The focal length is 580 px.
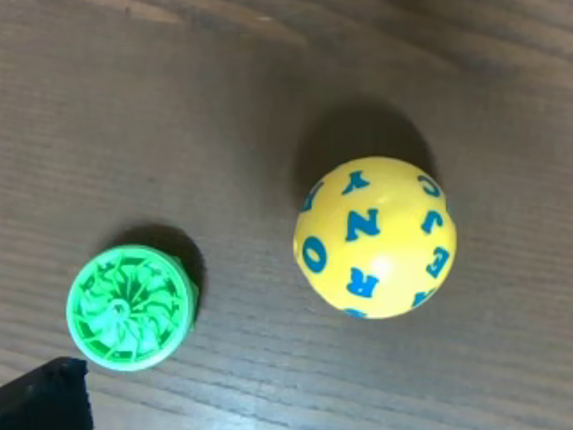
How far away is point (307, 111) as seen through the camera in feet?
0.917

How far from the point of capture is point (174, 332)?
0.254m

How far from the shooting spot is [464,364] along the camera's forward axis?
26.8 cm

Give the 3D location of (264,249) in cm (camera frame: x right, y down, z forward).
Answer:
(-0.9, 1.6, 27.7)

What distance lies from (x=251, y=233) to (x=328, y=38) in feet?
0.334

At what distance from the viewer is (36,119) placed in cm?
28.7

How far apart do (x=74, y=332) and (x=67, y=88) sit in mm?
114

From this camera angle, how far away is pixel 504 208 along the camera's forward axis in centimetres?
27.1

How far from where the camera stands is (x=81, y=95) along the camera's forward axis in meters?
0.287

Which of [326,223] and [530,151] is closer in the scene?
[326,223]

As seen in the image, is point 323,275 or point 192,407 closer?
point 323,275

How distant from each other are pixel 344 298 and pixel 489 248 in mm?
91

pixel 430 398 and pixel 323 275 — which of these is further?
pixel 430 398

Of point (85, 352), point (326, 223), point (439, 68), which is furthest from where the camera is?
point (439, 68)

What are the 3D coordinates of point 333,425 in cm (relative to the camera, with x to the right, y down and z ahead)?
(2.3, 9.6, 27.1)

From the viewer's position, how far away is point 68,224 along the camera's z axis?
0.930ft

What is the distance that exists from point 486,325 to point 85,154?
0.205 m

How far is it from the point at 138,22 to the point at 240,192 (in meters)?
0.097

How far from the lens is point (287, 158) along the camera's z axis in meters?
0.279

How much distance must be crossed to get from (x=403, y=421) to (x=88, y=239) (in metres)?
0.168

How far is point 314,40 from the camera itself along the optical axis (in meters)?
0.281

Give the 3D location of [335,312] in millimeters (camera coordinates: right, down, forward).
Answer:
(24, 45, 273)

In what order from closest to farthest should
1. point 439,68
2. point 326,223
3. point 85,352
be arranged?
point 326,223, point 85,352, point 439,68
